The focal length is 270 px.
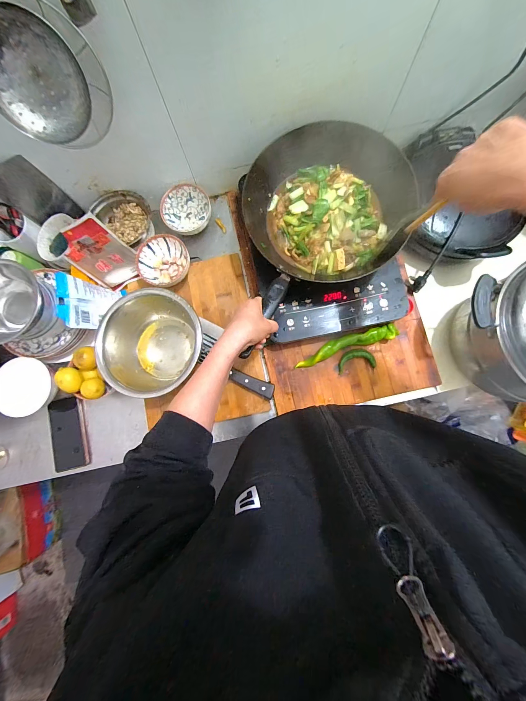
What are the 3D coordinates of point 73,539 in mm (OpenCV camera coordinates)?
(-1017, 1013, 1437)

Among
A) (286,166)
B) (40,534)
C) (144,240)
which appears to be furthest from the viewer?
(40,534)

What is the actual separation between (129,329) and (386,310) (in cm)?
54.6

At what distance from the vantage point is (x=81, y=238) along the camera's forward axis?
535 millimetres

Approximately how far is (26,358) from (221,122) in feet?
2.130

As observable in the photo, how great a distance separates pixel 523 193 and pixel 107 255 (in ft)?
2.197

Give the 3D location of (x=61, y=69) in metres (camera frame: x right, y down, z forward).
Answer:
(-0.241, -0.335, 0.320)

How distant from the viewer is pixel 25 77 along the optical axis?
1.067ft

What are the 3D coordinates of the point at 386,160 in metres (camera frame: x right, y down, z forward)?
(0.241, -0.372, 0.525)

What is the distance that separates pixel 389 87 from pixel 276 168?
27.3 centimetres

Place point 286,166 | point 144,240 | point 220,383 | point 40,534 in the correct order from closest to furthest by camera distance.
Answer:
point 220,383
point 286,166
point 144,240
point 40,534

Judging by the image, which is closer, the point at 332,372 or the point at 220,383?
the point at 220,383

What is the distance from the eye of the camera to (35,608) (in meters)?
1.301

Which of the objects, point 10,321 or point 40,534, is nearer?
point 10,321

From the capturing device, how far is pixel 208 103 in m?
0.490

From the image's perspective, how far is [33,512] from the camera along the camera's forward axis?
122.5 centimetres

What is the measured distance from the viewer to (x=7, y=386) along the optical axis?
1.864 ft

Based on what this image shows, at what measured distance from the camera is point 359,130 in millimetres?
488

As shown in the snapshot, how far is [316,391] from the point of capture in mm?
597

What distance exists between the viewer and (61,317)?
53.3 centimetres

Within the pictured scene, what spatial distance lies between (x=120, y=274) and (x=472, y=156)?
65.7 cm

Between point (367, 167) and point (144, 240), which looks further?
point (144, 240)

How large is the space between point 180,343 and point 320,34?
1.956 feet
